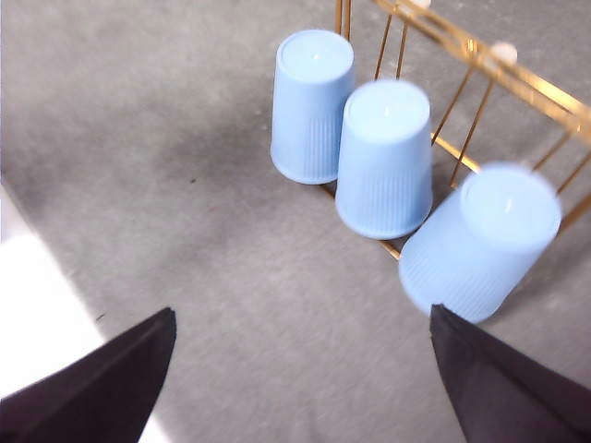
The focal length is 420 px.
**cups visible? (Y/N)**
Y

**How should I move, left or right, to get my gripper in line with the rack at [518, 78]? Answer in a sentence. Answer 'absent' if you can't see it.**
In this image, the rack at [518, 78] sits on the gripper's right.

